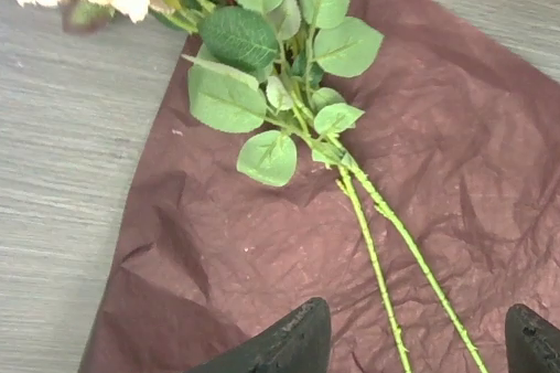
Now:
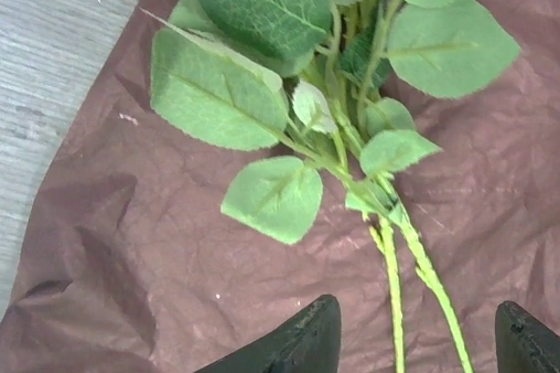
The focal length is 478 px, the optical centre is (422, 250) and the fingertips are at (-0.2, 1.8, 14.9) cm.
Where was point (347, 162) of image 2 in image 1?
[309, 132]
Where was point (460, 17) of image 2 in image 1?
[349, 28]
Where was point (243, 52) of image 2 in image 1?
[235, 69]
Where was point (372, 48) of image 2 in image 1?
[306, 57]
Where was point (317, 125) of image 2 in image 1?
[283, 105]
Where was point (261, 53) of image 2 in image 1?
[245, 70]
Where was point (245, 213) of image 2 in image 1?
[251, 168]
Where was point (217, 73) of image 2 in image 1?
[223, 87]
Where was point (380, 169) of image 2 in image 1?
[328, 130]
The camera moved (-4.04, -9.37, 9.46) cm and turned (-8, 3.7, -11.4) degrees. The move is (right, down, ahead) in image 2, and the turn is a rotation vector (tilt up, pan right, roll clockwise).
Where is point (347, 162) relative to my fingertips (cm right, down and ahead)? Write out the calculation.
Match in image 1: (309, 132)
Lens distortion: small
With the camera's turn undone = (309, 132) rotated by (8, -3.7, 11.4) degrees = (304, 31)
Disparity in y = 31 - 162 = -131 px
Pixels from centre = 31 - 250 = -219 px
Depth = (focal length · move down - pixels from centre · move ahead) / disparity = (478 · (-9.37) - (-219) · 9.46) / (-131) = (-4478.86 - (-2071.74)) / (-131) = -2407.12 / (-131) = 18.4 cm
Right of the camera = (x - centre x) · depth / focal length = (347 - 422) · 18.4 / 478 = -2.9 cm
Down from the camera = (y - centre y) · depth / focal length = (162 - 250) · 18.4 / 478 = -3.4 cm
From the fingertips = (right, down, depth) - fingertips = (-2.9, -3.4, 18.4) - (-0.2, 1.8, 14.9) = (-2.7, -5.2, 3.5) cm
If I closed now, would that point be between the fingertips? no
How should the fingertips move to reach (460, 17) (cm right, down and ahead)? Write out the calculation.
Match in image 1: (349, 28)
Lens distortion: small
With the camera's turn undone = (349, 28) rotated by (8, -3.7, 11.4) degrees = (367, -76)
Disparity in x = 367 - 460 = -93 px
Pixels from centre = 367 - 422 = -55 px
Depth = (focal length · move right - pixels from centre · move ahead) / disparity = (478 · (-4.04) - (-55) · 9.46) / (-93) = (-1931.12 - (-520.3)) / (-93) = -1410.82 / (-93) = 15.2 cm
Right of the camera = (x - centre x) · depth / focal length = (460 - 422) · 15.2 / 478 = 1.2 cm
Down from the camera = (y - centre y) · depth / focal length = (17 - 250) · 15.2 / 478 = -7.4 cm
From the fingertips = (right, down, depth) - fingertips = (1.2, -7.4, 15.2) - (-0.2, 1.8, 14.9) = (1.4, -9.2, 0.3) cm
If I closed now, would that point be between the fingertips? no
